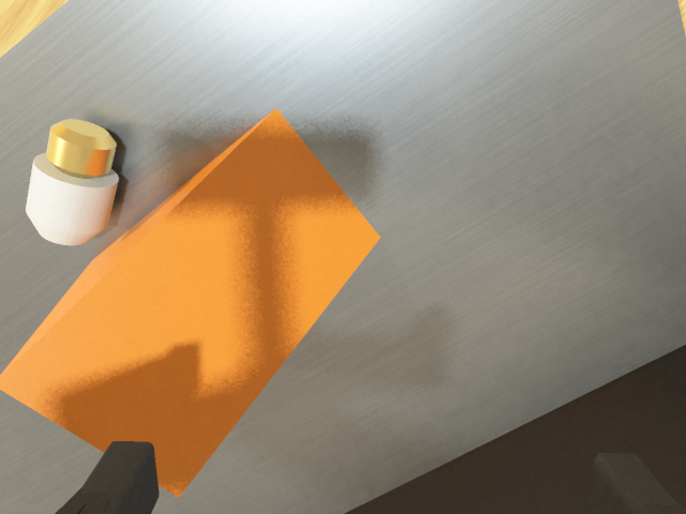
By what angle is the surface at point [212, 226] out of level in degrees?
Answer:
36
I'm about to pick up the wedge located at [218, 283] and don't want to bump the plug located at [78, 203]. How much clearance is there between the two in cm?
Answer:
0.7
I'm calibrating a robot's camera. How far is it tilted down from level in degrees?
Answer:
61
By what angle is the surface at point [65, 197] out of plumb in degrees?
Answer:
81
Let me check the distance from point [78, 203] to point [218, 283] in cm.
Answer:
4.8
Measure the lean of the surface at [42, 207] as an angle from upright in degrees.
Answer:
69
